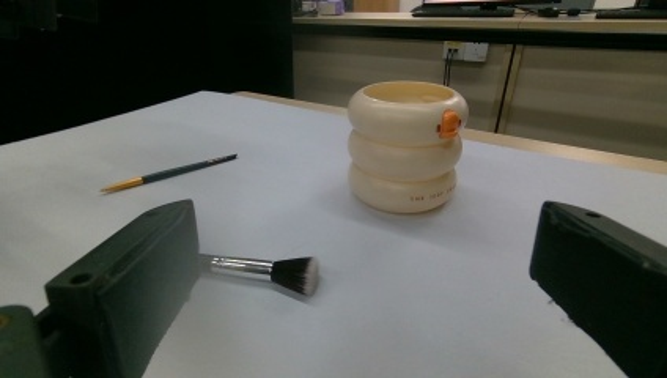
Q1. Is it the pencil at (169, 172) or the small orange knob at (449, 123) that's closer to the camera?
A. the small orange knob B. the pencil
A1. A.

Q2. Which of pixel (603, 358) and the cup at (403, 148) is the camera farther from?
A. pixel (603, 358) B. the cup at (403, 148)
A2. B.

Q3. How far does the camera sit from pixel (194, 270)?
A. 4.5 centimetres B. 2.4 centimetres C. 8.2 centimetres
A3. C.

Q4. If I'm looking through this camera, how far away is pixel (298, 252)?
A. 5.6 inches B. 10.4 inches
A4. B.

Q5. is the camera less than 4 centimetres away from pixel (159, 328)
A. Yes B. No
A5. B.

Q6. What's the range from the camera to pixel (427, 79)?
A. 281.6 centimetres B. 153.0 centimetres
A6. B.

